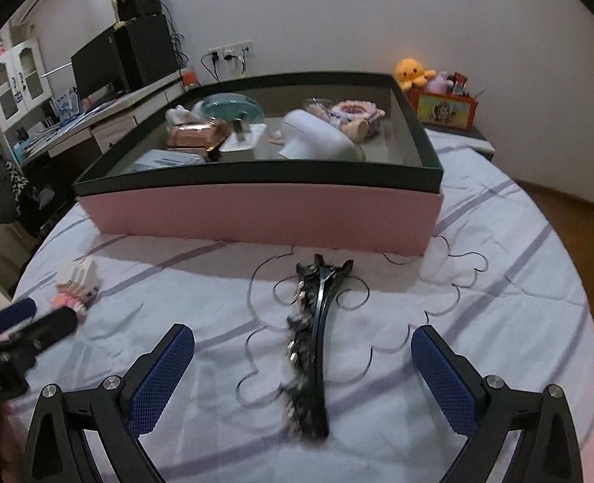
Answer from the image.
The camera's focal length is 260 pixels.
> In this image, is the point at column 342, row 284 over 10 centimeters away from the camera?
Yes.
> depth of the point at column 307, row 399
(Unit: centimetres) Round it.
9
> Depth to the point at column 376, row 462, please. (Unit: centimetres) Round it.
7
